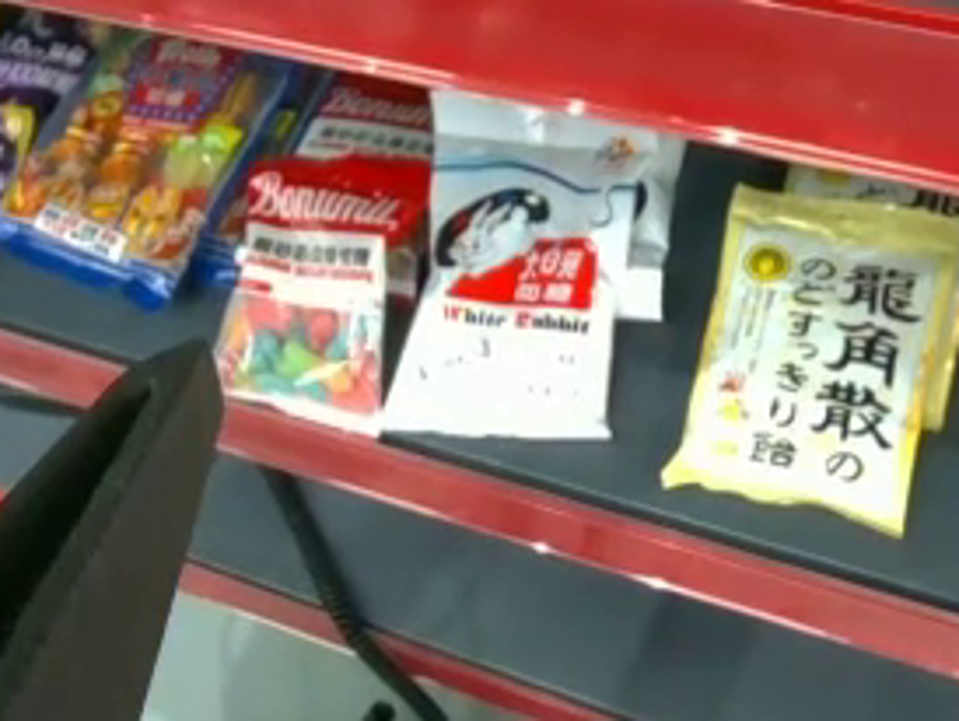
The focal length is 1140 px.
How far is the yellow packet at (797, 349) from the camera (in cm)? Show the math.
Actual size: about 12.5 cm
Endpoints: (708, 328), (926, 380)
Apparent size = sqrt((926 - 708)^2 + (380 - 328)^2) = 224 px
Depth = focal length * actual size / apparent size = 1140 * 12.5 / 224 = 63.6 cm
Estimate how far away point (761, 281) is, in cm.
65.4
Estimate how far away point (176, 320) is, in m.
0.747
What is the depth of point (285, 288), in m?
0.710
